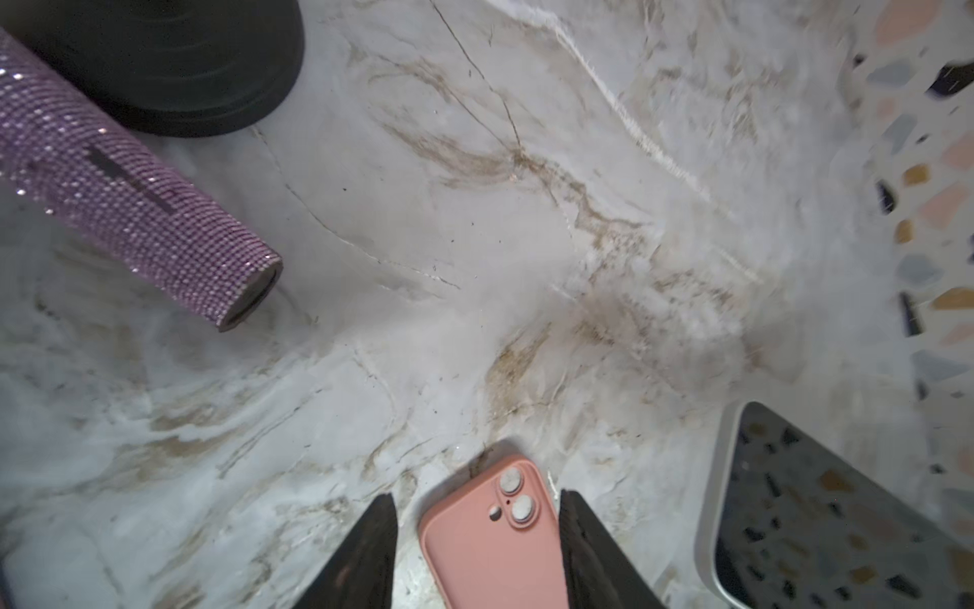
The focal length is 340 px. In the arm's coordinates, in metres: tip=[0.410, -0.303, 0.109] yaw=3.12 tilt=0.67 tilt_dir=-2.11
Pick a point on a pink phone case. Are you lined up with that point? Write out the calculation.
Pink phone case: at (495, 561)
Going straight down, the gripper lands at: (410, 440)
Gap right in the image ≈ 0.050 m
Gap up in the image ≈ -0.068 m
Image right, in the arm's axes = (cos(yaw), sin(yaw)) = (cos(3.12), sin(3.12)) = (-1.000, 0.022)
Image up, in the arm's axes = (-sin(yaw), cos(yaw)) = (-0.022, -1.000)
Move = gap right × image right + gap up × image up = 0.050 × (-1.000, 0.022) + (-0.068) × (-0.022, -1.000) = (-0.049, 0.069) m
Goal = tip + move = (0.410, -0.303) + (-0.049, 0.069) = (0.361, -0.234) m
Distance to move = √((-0.049)² + 0.069²) = 0.085 m
Lined up (within 0.02 m)? 0.085 ≥ 0.02, so no
